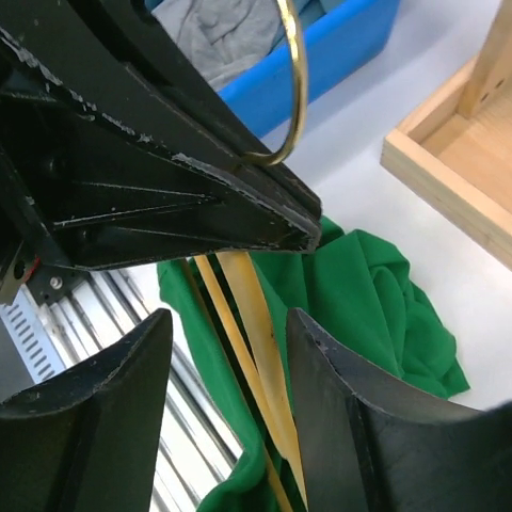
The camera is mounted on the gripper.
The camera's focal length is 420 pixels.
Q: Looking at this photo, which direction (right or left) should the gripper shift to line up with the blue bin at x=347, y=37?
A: Right
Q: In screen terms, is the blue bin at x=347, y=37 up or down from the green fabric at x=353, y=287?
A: Up
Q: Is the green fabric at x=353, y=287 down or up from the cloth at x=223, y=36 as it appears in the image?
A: Down
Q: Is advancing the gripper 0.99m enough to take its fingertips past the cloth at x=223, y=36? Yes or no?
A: Yes
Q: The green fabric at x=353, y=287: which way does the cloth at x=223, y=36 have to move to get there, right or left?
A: Right
